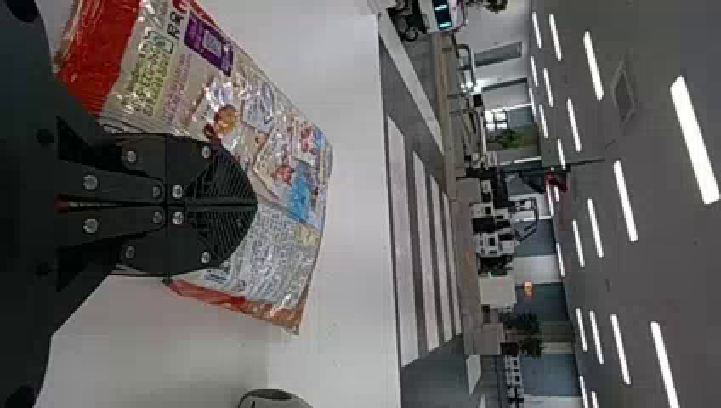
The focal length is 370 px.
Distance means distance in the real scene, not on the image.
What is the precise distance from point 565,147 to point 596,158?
2828mm

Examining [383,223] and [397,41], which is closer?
[383,223]

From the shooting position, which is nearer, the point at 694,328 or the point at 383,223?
the point at 383,223

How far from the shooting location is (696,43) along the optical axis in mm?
3275

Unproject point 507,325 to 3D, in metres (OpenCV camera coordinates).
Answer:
(5.278, 4.608, 13.751)

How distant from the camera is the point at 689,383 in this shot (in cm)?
431.3

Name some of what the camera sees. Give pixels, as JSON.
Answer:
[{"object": "snack bag", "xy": [276, 157]}]

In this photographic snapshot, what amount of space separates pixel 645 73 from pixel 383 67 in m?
3.222

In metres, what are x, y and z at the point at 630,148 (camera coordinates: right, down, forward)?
(3.710, -0.757, 5.154)

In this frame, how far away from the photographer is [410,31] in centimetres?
461.5

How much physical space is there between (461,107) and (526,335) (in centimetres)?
987.8

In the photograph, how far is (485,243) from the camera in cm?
889.4

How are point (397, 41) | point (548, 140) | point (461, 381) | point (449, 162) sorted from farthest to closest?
point (548, 140), point (449, 162), point (461, 381), point (397, 41)

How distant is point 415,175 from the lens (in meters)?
4.339

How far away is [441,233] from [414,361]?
2.385m

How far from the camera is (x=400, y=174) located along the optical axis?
3679mm

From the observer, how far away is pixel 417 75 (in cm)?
529.6

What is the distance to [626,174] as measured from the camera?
5454 mm
